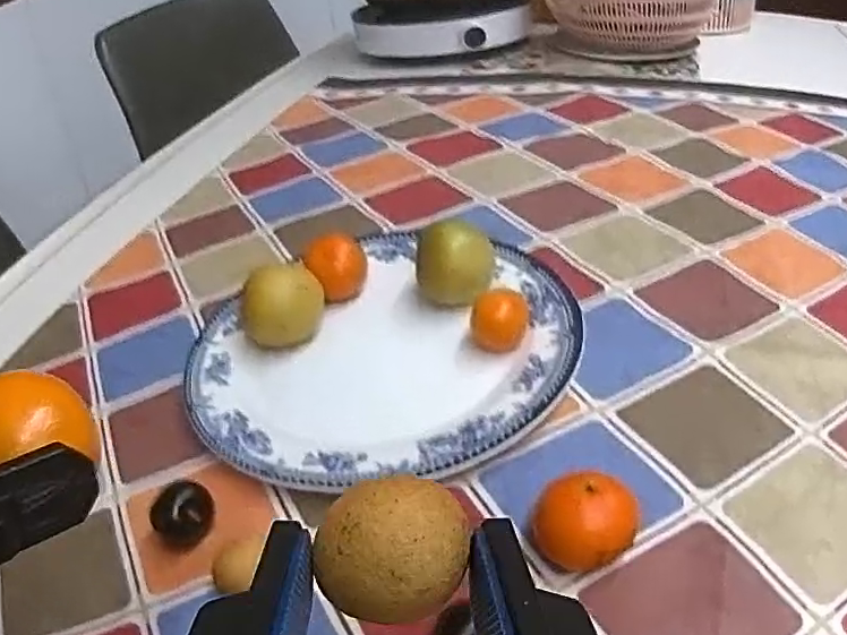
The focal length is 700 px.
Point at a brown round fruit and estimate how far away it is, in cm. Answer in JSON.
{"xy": [392, 565], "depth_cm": 10.9}
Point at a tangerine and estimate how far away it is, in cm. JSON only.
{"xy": [587, 520], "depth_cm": 24.4}
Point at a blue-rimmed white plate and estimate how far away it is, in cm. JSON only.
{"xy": [381, 412], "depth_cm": 34.7}
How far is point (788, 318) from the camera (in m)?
0.355
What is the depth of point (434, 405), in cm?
34.4
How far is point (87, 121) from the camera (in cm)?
120.4
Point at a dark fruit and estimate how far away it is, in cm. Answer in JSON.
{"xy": [182, 514], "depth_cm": 28.8}
